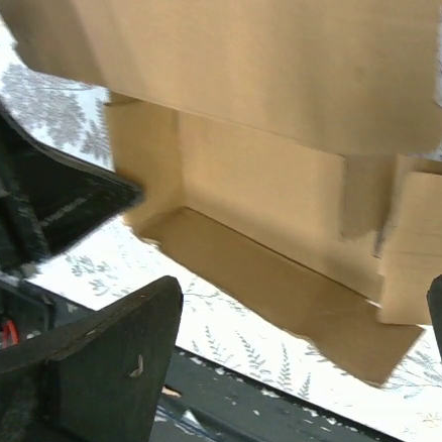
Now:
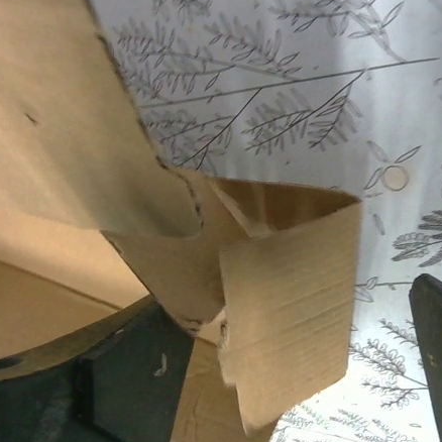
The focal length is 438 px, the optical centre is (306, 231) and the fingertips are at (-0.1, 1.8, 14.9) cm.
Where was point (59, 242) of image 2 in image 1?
[257, 197]
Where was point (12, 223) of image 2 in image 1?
[226, 180]
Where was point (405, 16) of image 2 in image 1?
out of view
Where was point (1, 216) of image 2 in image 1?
[219, 174]
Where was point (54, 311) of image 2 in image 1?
[237, 249]
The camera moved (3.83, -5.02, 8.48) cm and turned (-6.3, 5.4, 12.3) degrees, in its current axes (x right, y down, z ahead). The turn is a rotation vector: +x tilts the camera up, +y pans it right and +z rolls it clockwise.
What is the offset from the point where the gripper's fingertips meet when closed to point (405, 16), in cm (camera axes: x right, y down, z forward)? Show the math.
Match in image 1: out of view, so can't triangulate
Depth by eye ~ 14.0 cm
Right of the camera = (x - centre x) * depth / focal length = (405 - 306) * 14.0 / 438 = 3.2 cm
Down from the camera = (y - centre y) * depth / focal length = (16 - 231) * 14.0 / 438 = -6.9 cm
Offset = (right, down, depth) - fingertips = (3.2, -6.9, 14.0) - (-0.1, 1.8, 14.9) = (3.3, -8.7, -0.9) cm
Between the fingers? no
